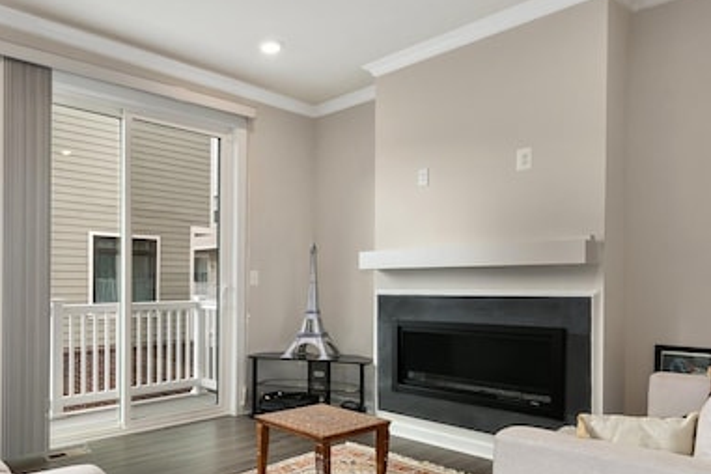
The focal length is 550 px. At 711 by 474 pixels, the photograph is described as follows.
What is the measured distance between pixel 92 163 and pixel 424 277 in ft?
9.10

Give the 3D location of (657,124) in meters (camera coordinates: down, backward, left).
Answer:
(-0.64, -3.66, -1.73)

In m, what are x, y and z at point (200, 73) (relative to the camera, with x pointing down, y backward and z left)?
(-1.31, -4.42, 1.26)

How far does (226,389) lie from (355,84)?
113 inches

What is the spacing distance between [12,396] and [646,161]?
4.13 m

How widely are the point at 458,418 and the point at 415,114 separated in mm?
2209

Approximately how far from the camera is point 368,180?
5050 mm

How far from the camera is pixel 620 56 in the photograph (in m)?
3.68

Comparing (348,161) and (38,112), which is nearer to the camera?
(38,112)

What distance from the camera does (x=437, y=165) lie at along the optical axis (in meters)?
4.16

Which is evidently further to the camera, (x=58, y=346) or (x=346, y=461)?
(x=58, y=346)

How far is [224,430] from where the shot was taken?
406 centimetres

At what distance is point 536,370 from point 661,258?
0.96 m

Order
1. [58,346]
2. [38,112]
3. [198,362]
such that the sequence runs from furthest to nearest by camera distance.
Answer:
[198,362]
[58,346]
[38,112]

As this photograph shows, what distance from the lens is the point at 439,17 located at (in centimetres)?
386

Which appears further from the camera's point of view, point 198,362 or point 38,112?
point 198,362

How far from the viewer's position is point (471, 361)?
3.88 m

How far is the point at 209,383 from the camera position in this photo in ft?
15.7

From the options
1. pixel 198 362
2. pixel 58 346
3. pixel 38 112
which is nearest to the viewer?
pixel 38 112

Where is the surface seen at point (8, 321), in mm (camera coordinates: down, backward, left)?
(524, -3116, 2162)

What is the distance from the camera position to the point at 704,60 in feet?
11.7

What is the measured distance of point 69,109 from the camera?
4075 mm

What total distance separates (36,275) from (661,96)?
396 centimetres
